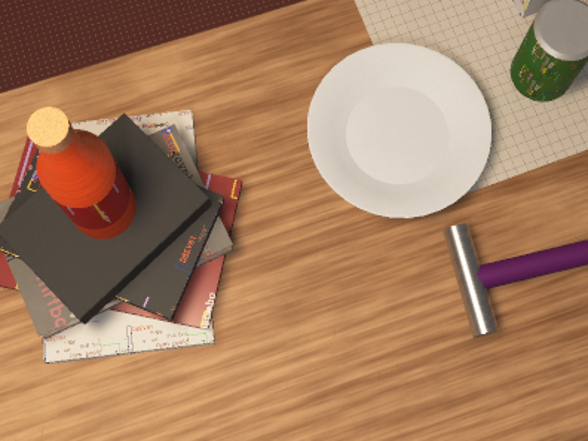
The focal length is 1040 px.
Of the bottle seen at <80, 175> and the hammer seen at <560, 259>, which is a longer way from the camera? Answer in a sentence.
In this photo, of the bottle seen at <80, 175> and the hammer seen at <560, 259>, the more distant one is the hammer.
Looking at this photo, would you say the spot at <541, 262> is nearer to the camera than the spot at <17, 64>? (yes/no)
Yes.
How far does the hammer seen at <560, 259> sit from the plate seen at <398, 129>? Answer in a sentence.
The direct distance between the plate seen at <398, 129> and the hammer seen at <560, 259> works out to 21.1 centimeters.
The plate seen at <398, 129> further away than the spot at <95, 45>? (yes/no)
No.
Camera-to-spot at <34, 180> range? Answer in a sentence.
The distance between the camera and the spot at <34, 180> comes out to 100.5 centimeters.
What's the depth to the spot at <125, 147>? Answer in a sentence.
The image puts the spot at <125, 147> at a depth of 98.2 centimeters.
